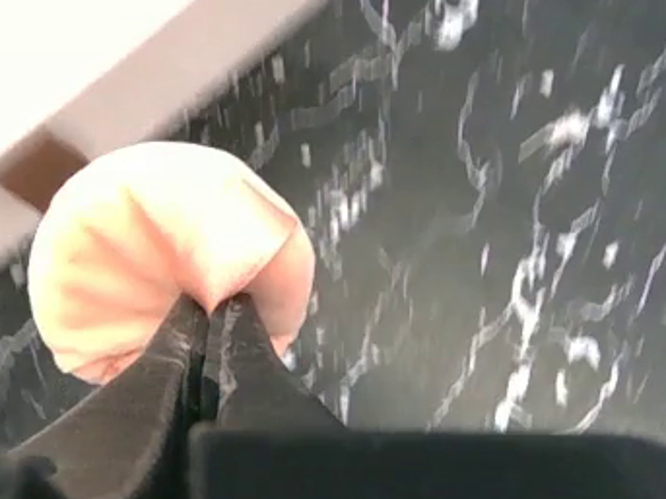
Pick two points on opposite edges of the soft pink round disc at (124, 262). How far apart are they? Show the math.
Actual size ≈ 4.8 cm
Endpoints: (28, 280), (305, 231)
Size in pixels = √((305 - 28)² + (280 - 231)²) = 281 px
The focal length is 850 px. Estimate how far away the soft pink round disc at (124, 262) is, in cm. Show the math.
Depth = focal length × actual size / size in pixels = 850 × 4.8 / 281 = 14.5 cm
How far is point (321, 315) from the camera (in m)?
0.415
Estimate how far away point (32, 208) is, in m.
0.261
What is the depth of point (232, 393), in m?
0.095
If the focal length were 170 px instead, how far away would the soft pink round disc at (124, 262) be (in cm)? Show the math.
Depth = focal length × actual size / size in pixels = 170 × 4.8 / 281 = 2.9 cm
